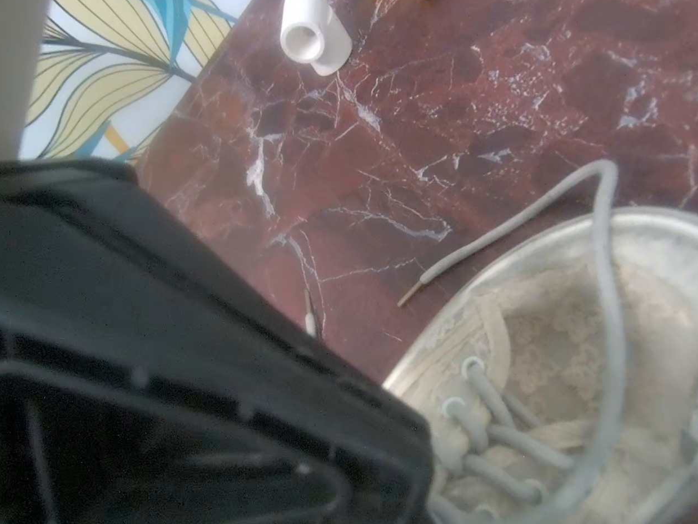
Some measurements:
Prompt: If you stood in front of the camera facing into its lens, which hand would be on the side of the marble: right or left?
A: right B: left
Response: B

Prompt: Would it be wrong to say the marble is in the left half of the picture?
A: yes B: no
Response: A

